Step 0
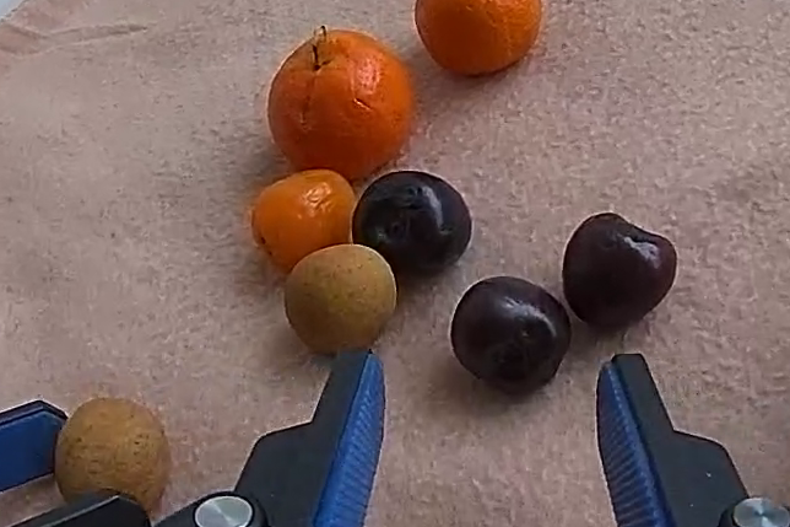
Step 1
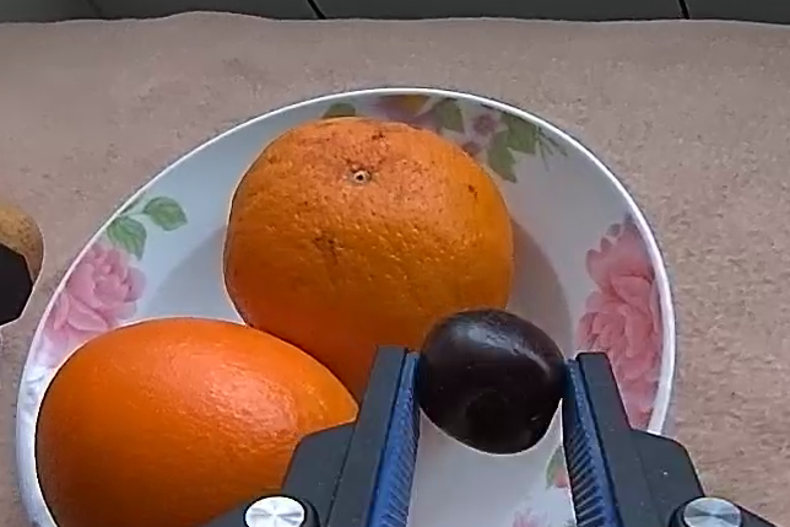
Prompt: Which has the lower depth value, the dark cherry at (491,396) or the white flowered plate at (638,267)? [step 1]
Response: The dark cherry

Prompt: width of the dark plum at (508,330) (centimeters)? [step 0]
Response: 2.5 cm

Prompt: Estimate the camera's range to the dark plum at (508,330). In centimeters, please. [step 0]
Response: 14.9 cm

